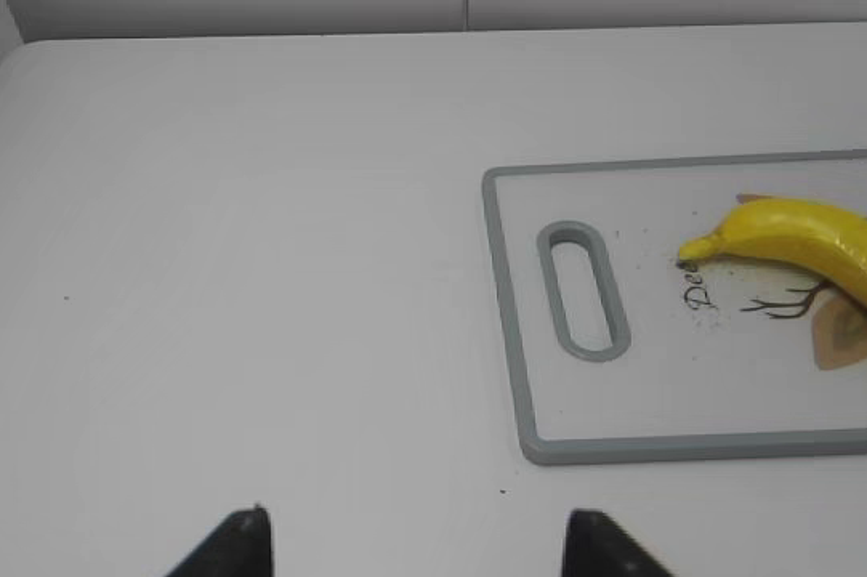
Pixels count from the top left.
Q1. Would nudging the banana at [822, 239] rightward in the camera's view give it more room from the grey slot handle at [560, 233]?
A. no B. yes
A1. B

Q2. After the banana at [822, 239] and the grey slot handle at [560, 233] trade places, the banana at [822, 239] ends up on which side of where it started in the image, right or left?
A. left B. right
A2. A

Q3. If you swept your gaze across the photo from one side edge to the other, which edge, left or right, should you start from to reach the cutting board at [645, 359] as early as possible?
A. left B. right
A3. B

